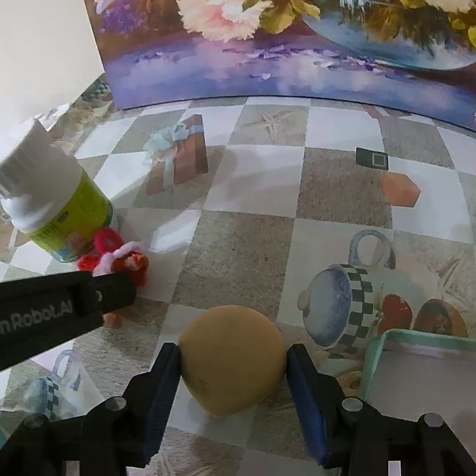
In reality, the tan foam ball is 4.5 centimeters wide.
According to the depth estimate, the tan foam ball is 11.3 centimeters from the camera.
